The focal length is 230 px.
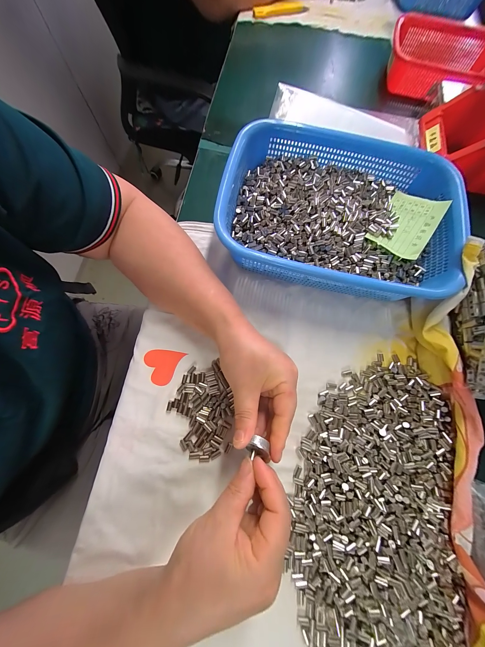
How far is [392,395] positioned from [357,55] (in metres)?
0.745

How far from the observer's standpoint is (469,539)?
222 mm

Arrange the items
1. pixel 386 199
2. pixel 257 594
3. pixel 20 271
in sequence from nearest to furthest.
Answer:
pixel 257 594 → pixel 20 271 → pixel 386 199

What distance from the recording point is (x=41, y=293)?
200 mm

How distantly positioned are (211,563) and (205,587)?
11 mm

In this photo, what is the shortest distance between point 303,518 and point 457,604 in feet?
0.477

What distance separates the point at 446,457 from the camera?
9.63 inches

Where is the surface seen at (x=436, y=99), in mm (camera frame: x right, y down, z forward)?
(316, -366, 363)

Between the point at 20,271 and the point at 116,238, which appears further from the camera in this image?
the point at 116,238

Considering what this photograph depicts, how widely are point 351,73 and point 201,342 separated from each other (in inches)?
31.28

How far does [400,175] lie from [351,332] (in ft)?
0.748

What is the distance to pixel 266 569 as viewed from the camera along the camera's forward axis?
0.490ft

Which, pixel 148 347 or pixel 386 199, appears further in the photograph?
pixel 386 199

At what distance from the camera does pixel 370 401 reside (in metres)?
0.272

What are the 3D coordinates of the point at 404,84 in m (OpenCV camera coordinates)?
(0.296, -0.436, 0.404)

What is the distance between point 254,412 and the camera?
0.661ft

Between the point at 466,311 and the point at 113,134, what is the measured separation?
50.85 inches

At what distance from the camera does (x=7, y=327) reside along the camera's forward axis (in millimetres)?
166

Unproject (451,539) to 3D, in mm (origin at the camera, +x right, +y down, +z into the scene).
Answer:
(197, 204, 222)

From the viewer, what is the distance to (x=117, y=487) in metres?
0.236

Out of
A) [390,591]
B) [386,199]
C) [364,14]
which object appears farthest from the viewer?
[364,14]

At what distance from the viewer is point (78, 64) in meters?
0.744

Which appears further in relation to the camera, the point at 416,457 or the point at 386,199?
the point at 386,199
